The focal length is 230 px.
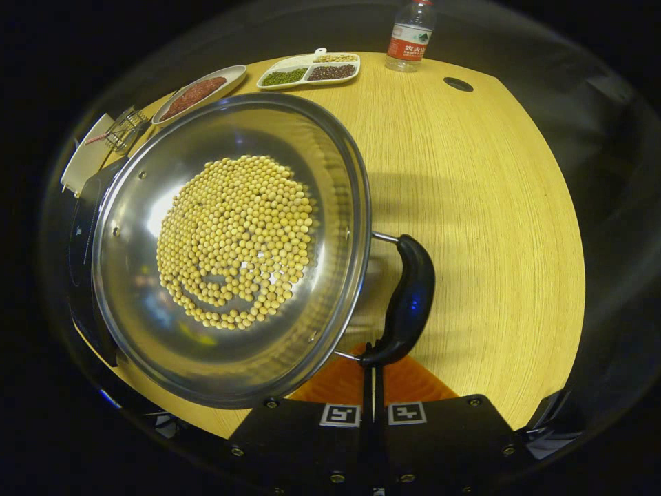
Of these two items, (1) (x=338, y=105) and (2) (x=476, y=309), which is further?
(1) (x=338, y=105)

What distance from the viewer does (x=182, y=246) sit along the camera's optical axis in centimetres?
19.6

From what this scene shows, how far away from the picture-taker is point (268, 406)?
0.213 ft

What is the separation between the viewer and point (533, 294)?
15.3 centimetres

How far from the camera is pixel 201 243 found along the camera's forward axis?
19.3 cm

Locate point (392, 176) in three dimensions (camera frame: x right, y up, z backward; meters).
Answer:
(0.059, 0.080, -0.199)

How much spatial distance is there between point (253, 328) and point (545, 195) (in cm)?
37.3

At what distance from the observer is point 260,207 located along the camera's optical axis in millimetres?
194

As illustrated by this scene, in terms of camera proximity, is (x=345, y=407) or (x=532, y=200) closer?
(x=345, y=407)

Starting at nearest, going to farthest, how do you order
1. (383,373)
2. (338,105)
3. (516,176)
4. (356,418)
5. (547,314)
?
1. (356,418)
2. (383,373)
3. (547,314)
4. (516,176)
5. (338,105)

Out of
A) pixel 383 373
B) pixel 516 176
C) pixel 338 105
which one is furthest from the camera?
pixel 338 105

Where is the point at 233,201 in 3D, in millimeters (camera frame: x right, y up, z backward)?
(-98, 51, -200)

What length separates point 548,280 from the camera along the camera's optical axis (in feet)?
0.500

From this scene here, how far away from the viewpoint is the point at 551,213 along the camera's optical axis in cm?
16.8

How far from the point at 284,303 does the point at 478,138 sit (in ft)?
1.000

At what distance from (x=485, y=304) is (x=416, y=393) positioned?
0.450 feet

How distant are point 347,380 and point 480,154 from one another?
284 mm

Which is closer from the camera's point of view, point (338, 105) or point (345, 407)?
point (345, 407)

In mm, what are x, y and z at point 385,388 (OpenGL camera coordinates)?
(22, -75, -82)

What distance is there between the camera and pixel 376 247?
18.3 centimetres

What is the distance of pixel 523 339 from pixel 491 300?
0.240ft

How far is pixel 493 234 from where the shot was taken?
174 mm

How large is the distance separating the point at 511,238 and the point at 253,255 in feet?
0.829
